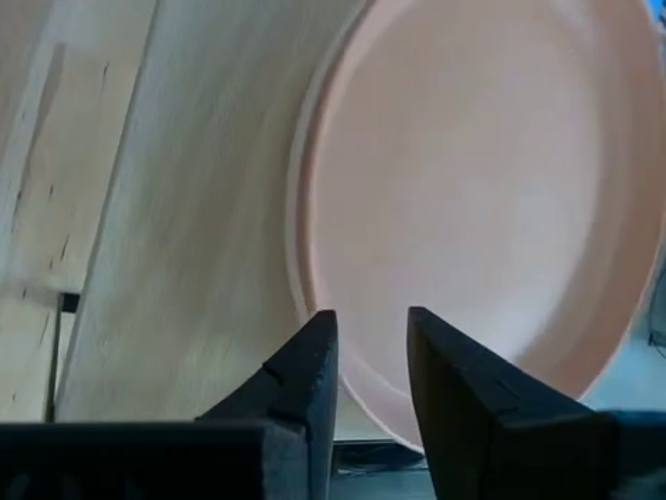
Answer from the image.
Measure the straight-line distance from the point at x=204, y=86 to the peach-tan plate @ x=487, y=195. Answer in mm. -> about 119 millimetres
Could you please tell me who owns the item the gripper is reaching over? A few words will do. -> I can't tell from the photo.
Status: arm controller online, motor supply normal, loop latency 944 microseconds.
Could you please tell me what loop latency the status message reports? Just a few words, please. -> 944 microseconds
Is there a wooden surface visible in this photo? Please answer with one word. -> Yes
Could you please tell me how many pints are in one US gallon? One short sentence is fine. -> There are eight US pints in one US gallon.
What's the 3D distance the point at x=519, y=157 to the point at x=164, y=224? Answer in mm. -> about 144 millimetres
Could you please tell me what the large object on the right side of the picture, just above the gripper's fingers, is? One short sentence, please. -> It looks like a round, shallow pinkish plate or dish.
